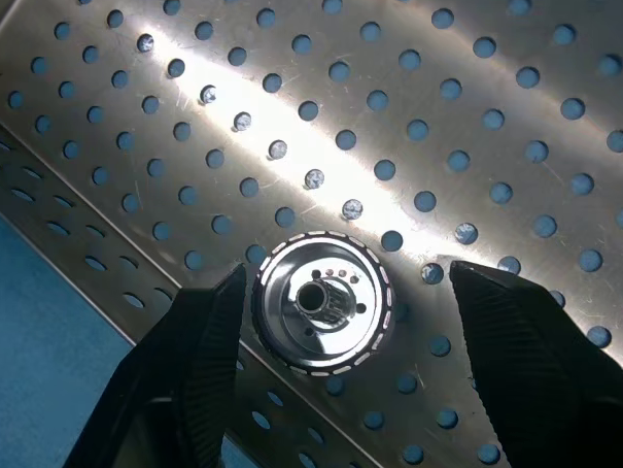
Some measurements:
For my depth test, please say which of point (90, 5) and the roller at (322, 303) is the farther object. point (90, 5)
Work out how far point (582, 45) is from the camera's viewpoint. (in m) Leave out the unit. 0.126
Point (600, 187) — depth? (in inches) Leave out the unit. 5.0
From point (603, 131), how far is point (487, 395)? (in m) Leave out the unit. 0.094
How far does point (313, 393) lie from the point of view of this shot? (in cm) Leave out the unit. 13.5
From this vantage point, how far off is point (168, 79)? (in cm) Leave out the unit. 14.1
